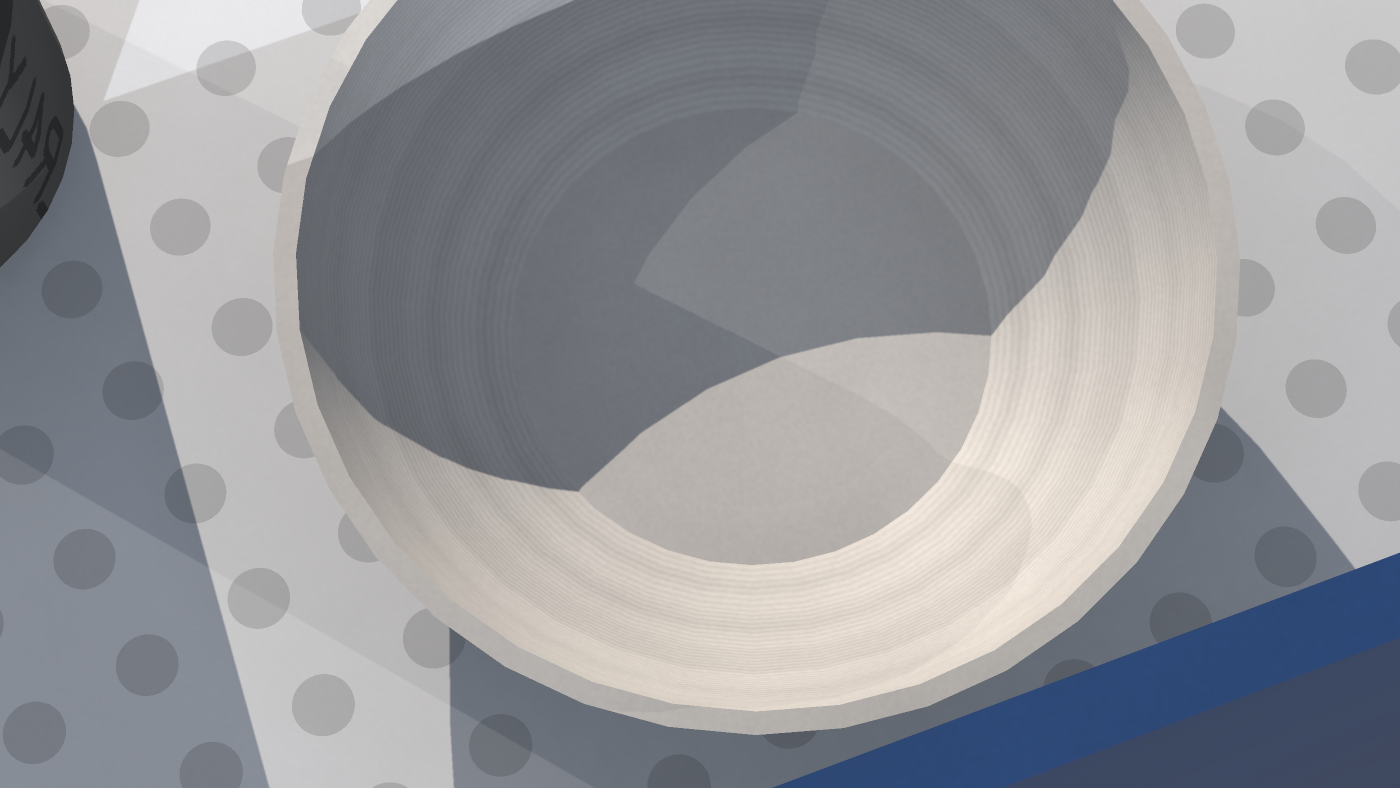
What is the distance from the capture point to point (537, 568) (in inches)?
17.32

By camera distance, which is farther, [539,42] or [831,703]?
[539,42]

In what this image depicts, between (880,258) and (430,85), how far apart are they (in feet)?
0.22

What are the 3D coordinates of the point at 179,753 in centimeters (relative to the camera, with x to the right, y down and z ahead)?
(-7.1, 4.9, 44.7)

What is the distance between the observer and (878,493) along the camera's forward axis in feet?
1.49

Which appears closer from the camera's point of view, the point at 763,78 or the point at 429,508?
the point at 429,508

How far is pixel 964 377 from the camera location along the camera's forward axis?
0.46 m

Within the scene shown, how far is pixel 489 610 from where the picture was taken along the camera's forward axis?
0.42m

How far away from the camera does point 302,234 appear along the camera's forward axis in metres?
0.43

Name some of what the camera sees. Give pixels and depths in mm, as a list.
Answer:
- bowl (757,333): 460 mm

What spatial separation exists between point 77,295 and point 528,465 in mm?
71

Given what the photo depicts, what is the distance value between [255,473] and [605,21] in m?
0.08

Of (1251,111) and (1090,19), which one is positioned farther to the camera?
(1251,111)

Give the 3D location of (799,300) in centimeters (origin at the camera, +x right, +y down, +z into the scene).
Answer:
(1.4, -1.3, 46.2)

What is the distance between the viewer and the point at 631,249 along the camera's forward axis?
464 mm

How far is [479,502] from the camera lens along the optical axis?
443 mm

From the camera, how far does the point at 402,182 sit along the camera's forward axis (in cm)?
45.0
